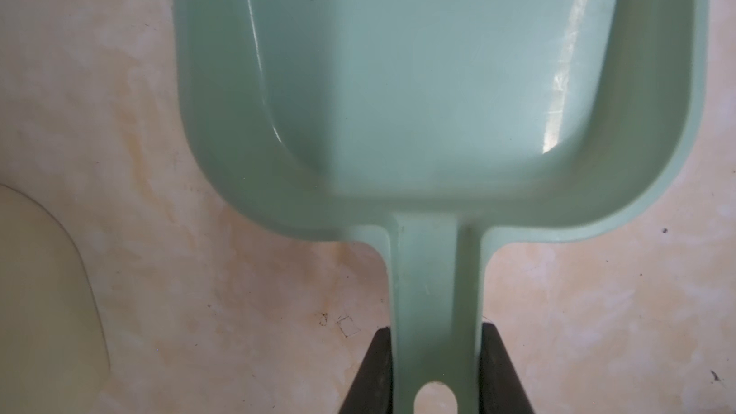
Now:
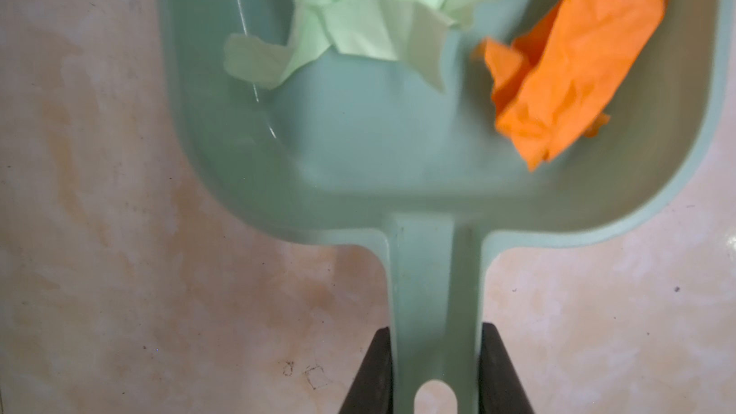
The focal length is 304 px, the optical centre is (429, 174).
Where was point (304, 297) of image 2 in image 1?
[330, 256]
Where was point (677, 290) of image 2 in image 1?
[665, 231]
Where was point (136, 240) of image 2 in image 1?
[195, 215]
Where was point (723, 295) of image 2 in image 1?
[711, 234]
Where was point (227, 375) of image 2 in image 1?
[274, 327]
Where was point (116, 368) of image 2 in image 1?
[189, 323]
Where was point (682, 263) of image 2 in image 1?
[667, 204]
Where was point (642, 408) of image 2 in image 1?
[643, 347]
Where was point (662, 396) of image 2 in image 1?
[661, 334]
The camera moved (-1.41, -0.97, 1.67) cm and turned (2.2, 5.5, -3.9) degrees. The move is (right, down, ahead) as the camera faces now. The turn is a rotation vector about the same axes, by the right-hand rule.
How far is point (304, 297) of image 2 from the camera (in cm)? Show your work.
In image 1: (330, 256)
Lens distortion: small, but non-square pixels can throw off triangulation
Depth by eye: about 14.0 cm
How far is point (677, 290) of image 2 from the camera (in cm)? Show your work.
In image 1: (665, 231)
Lens distortion: small
With the camera's turn undone = (665, 231) rotated by (-2.2, -5.5, 3.9) degrees = (619, 253)
Shift in x = 619 - 677 = -58 px
Pixels from centre = 619 - 429 = 190 px
Depth = (focal length * move right - pixels from centre * move ahead) / shift = (304 * (-1.41) - 190 * 1.67) / (-58) = (-428.64 - 317.3) / (-58) = -745.94 / (-58) = 12.9 cm
